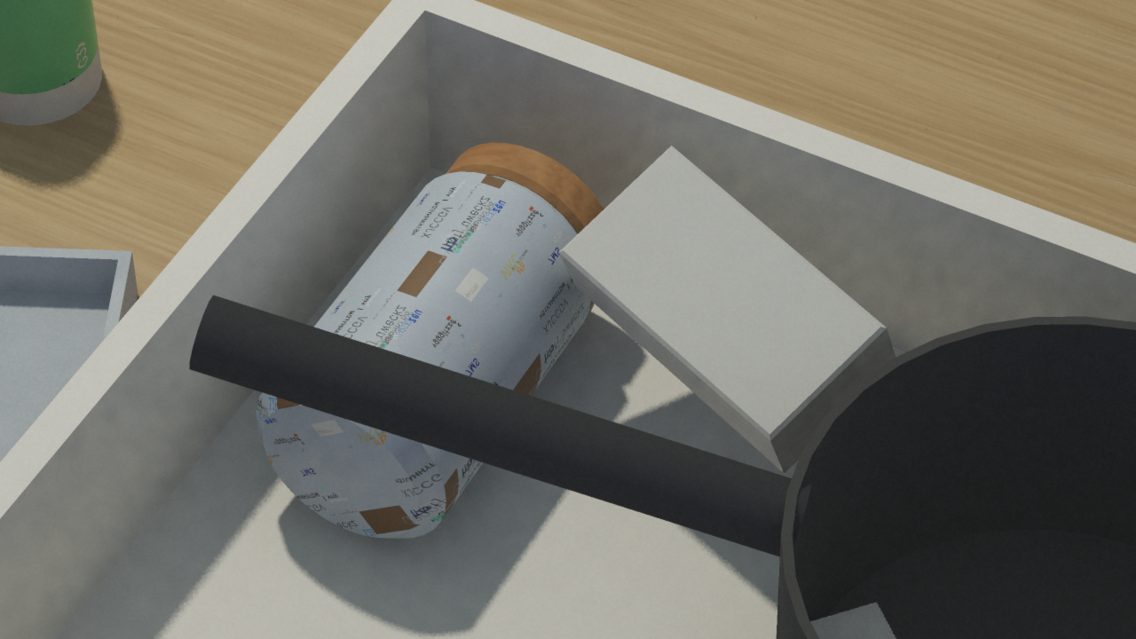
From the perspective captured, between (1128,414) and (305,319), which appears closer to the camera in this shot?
(1128,414)

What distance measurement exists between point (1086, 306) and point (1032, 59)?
176mm

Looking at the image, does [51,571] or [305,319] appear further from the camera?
[305,319]

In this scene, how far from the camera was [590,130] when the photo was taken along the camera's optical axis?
40.34 inches

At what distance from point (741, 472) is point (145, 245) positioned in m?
0.278

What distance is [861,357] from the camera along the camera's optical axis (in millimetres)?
926

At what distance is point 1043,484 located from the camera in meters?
0.954

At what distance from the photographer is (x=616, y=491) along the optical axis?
2.830ft

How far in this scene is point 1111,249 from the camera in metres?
0.955

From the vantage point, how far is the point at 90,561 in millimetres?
947

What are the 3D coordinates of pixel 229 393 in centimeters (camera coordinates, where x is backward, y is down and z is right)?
(-99.4, 2.3, -10.6)

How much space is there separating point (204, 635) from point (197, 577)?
22 mm

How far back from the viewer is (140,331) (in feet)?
3.053

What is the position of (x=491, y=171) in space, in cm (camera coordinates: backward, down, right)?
(-99.1, -4.6, -2.4)

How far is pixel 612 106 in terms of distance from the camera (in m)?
1.012

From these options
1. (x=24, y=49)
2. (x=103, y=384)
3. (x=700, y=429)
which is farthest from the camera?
(x=24, y=49)

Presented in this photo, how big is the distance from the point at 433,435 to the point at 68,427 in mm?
114

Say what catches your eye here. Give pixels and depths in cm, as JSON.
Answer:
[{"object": "block", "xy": [726, 305], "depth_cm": 93.9}]
